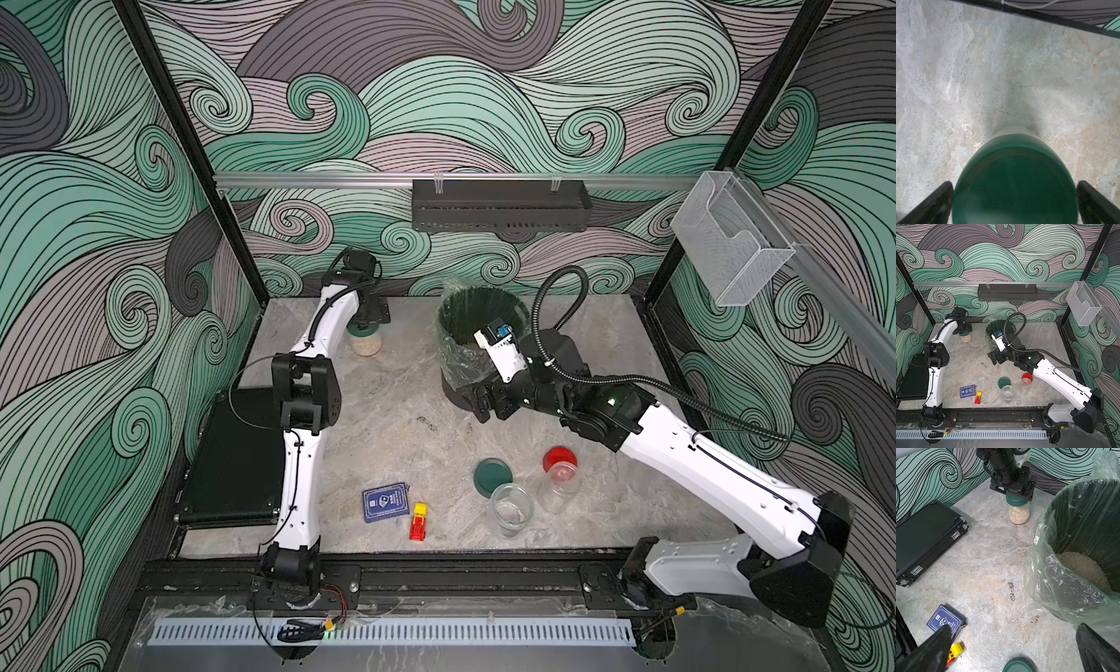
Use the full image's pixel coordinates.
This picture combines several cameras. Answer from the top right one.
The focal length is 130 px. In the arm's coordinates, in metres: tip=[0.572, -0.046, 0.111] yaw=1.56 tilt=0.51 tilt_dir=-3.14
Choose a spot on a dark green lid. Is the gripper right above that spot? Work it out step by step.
Dark green lid: pixel (1014, 185)
Going straight down, the gripper lands at: (1014, 185)
Error right in the image ≈ 0.000 m
Error up in the image ≈ 0.008 m
Image right, in the arm's axes = (cos(yaw), sin(yaw)) = (cos(1.56), sin(1.56)) = (0.011, 1.000)
Image up, in the arm's axes = (-sin(yaw), cos(yaw)) = (-1.000, 0.011)
Move = error right × image right + error up × image up = 0.000 × (0.011, 1.000) + 0.008 × (-1.000, 0.011) = (-0.008, 0.000) m
New position = tip + move = (0.572, -0.046) + (-0.008, 0.000) = (0.564, -0.046) m
Length of the move = √((-0.008)² + 0.000²) = 0.008 m
Lined up (within 0.02 m)? 0.008 < 0.02, so yes
